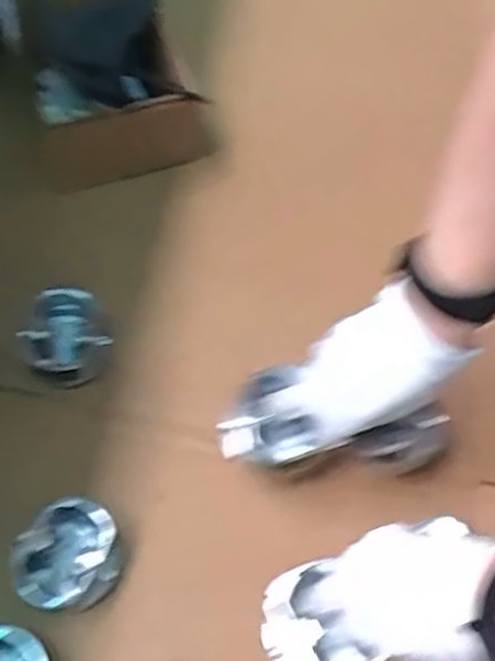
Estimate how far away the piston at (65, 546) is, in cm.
55.8
